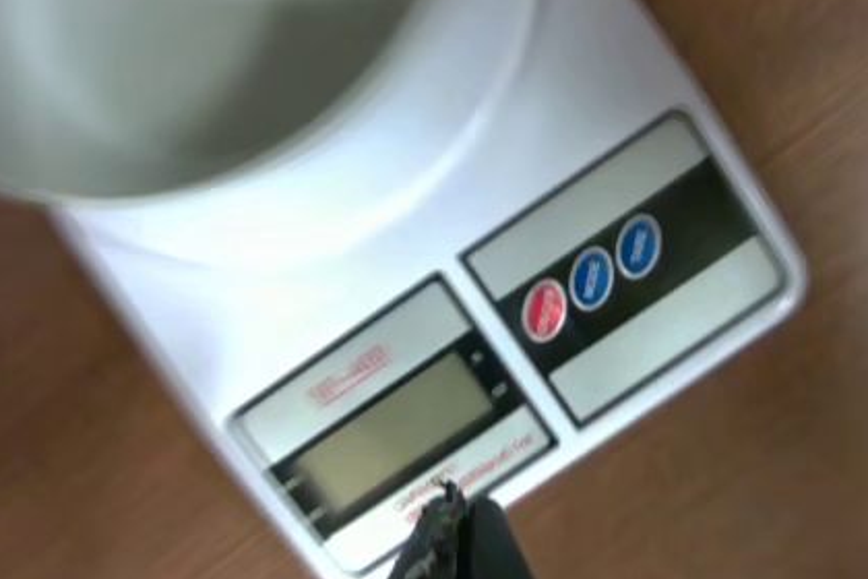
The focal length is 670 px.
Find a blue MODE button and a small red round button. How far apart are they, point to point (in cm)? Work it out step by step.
Blue MODE button: pixel (637, 240), depth: about 17.1 cm
Small red round button: pixel (546, 298), depth: about 17.3 cm
Gap in the image plane: about 2.7 cm
Depth gap = 17.3 - 17.1 = 0.2 cm
Straight-line distance = sqrt(gap in the image plane^2 + depth gap^2) = sqrt(2.7^2 + 0.2^2) = 2.7 cm
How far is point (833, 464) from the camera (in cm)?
19.0
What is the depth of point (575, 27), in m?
0.167
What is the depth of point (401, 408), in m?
0.175
